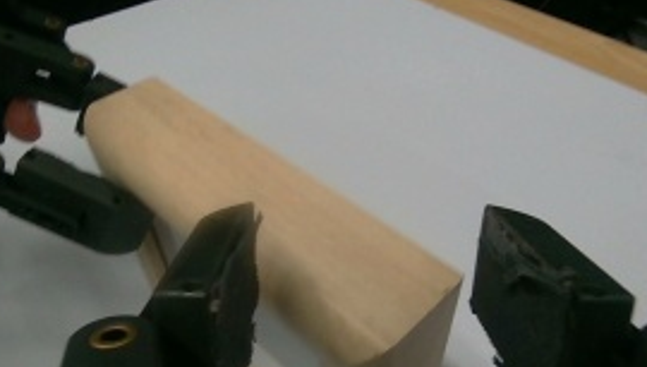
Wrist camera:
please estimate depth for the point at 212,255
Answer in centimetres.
7.8 cm
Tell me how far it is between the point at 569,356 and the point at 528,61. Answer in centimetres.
37.5 cm
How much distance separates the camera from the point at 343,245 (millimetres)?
111 mm
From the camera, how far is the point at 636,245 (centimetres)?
26.4 cm
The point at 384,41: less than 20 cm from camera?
Nope
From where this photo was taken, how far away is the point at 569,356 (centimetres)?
6.9 cm
